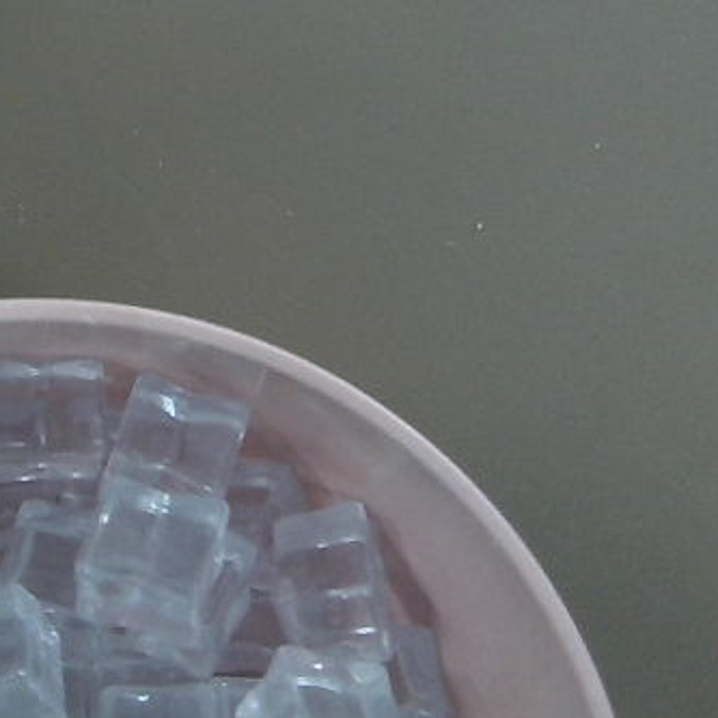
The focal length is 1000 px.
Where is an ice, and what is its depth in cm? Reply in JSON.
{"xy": [322, 703], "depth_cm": 20.0}
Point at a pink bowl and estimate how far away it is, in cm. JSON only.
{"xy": [518, 663], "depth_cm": 19.3}
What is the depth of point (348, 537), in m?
0.20
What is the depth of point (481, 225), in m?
0.27
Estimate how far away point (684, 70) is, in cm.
28.3
